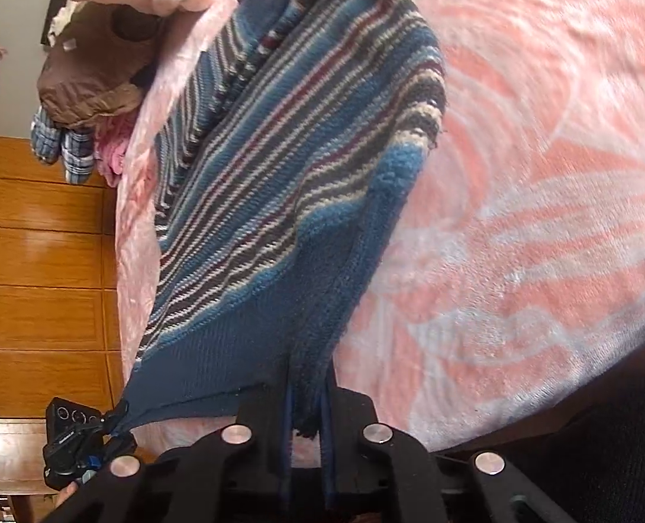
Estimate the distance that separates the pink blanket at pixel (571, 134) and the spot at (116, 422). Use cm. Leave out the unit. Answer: 45.6
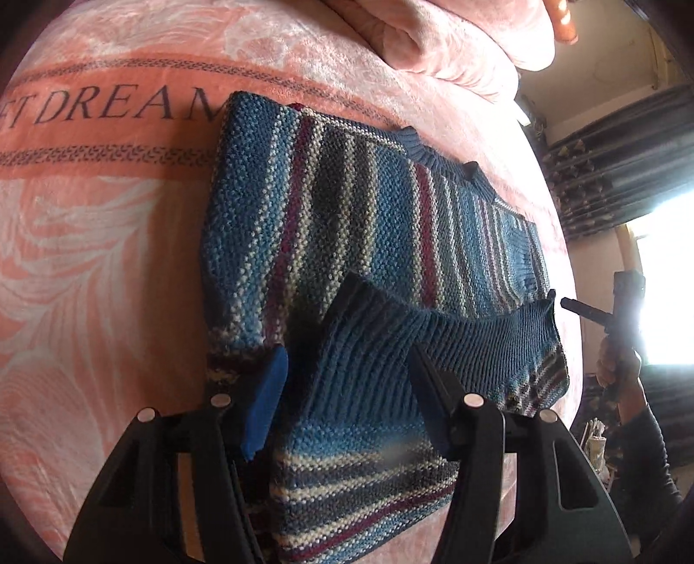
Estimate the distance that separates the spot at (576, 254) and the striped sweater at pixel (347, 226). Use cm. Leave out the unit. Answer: 265.6
